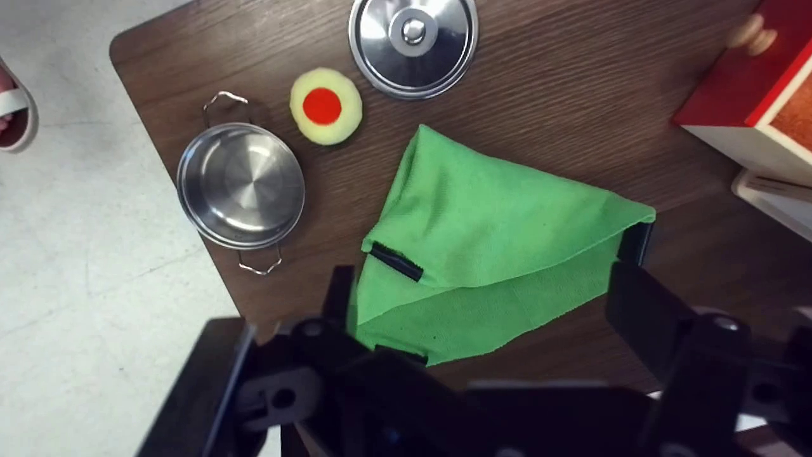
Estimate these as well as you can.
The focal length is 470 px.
[request] 40 centimeters of clearance, enough for the green cloth at (507, 228)? Return JSON.
[reply] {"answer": true}
[request] So how far away from us is the green cloth at (507, 228) in this picture? Give it in centimetres. Return JSON.
[reply] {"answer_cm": 35.9}
